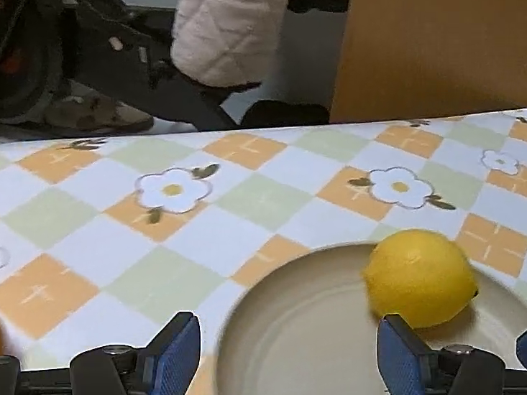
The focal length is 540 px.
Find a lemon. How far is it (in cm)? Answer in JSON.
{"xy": [415, 275], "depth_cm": 28.0}
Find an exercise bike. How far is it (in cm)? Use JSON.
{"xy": [20, 19], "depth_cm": 102.7}
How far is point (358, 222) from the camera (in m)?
0.39
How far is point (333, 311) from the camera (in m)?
0.31
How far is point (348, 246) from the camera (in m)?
0.32
